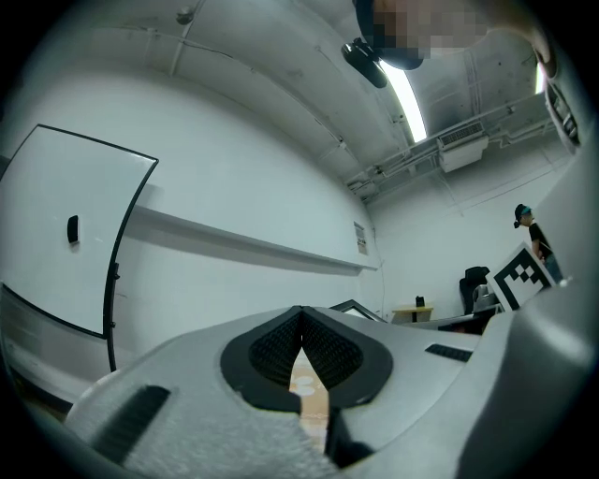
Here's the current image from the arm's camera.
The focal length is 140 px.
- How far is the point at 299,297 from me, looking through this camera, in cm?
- The depth is 126.1 cm.
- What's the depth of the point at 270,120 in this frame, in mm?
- I'd say 1484 mm.
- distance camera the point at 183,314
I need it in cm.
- Looks like 64.1 cm.
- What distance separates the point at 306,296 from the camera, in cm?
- I'd estimate 132.7 cm.
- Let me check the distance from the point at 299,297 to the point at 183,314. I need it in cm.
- They're about 93.1 cm apart.
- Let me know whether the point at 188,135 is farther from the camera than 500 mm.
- yes
